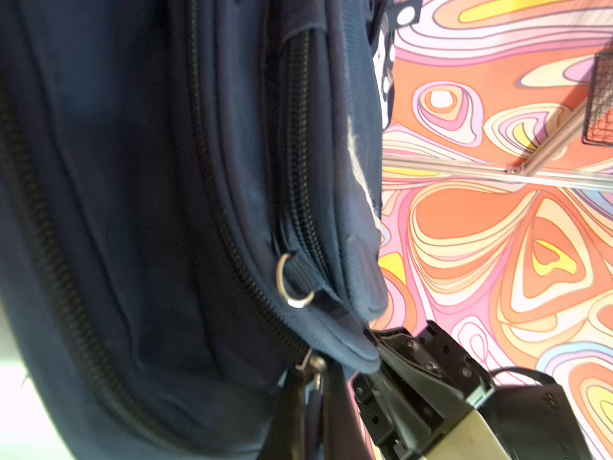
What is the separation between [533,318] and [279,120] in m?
0.903

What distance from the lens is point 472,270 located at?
0.762 m

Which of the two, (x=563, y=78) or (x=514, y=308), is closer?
(x=563, y=78)

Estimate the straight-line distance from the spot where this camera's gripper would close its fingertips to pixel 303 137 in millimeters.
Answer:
78

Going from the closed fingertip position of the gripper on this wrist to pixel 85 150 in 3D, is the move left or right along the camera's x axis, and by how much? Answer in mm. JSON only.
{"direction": "left", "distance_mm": 47}

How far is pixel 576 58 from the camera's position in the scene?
1.536ft

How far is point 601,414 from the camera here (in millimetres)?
615

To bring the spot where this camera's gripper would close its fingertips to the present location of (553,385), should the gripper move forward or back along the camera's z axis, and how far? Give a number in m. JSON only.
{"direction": "forward", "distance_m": 0.120}

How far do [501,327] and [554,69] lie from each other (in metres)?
0.574

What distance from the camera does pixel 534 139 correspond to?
67.5 centimetres

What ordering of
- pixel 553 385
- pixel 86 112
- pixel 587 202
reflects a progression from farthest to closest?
pixel 587 202
pixel 553 385
pixel 86 112

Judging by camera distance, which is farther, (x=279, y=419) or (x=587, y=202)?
(x=587, y=202)

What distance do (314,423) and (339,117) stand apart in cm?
7.6

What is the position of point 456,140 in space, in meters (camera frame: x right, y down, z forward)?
(0.427, -0.240, 0.746)

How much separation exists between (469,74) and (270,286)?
2.197 feet

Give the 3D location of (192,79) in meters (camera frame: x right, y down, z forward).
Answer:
(-0.025, -0.031, 0.056)

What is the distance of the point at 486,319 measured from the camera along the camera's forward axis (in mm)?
723

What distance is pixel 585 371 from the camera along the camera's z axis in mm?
641

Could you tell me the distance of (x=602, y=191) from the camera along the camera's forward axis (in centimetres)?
72.5

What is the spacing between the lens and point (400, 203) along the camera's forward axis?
0.873 metres

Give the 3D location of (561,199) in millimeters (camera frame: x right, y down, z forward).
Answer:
(721, -82, 746)

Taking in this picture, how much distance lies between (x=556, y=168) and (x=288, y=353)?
987 millimetres

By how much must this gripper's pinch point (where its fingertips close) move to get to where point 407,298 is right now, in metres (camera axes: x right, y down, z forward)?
(0.309, 0.146, 0.699)

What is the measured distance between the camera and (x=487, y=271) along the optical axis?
29.55 inches

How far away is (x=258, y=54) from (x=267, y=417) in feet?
0.348

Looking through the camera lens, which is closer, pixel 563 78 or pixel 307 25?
pixel 307 25

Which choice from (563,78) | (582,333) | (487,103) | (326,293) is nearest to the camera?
(326,293)
